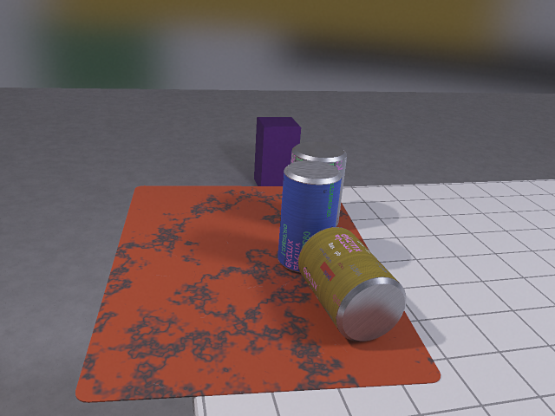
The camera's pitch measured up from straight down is 65 degrees.
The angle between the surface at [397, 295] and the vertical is 1 degree.
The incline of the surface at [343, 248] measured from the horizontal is 11 degrees.
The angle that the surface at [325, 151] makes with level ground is 0 degrees.
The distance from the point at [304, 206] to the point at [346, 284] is 0.119 m.
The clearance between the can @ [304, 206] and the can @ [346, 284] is 0.015 m.
